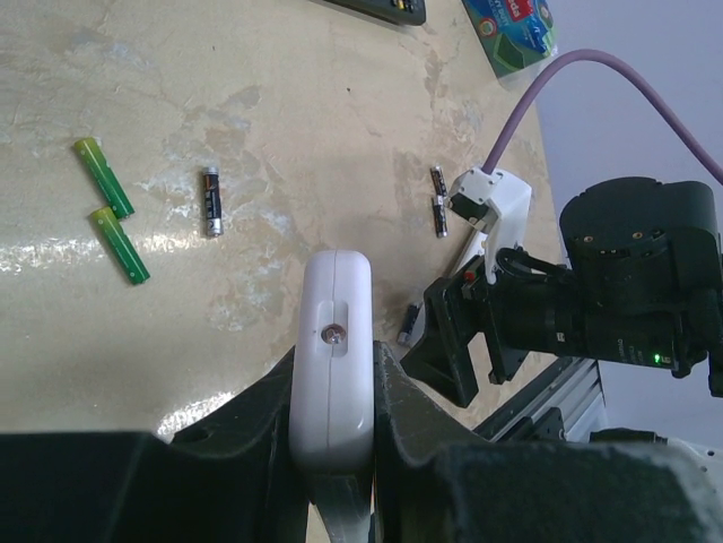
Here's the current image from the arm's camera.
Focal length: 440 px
The remote @ (331, 361) — depth? I need it in mm.
=> 90 millimeters.
The point at (705, 276) — depth? I need it in mm.
=> 221 millimeters.
Work out how far the remote @ (331, 361) is from the point at (399, 348). I need it in mm.
=> 312 millimeters.
Find the distance between the point at (164, 217) and the camera. I need it in mm.
=> 258 millimeters.
From the camera, how far is the point at (530, 140)? I need it in mm.
=> 665 millimeters.
Between the point at (399, 348) and the point at (619, 291), which is nearer the lens?
=> The point at (619, 291).
So how much further back is the point at (542, 120) than the point at (255, 328), then? I need it in mm.
=> 434 millimeters.
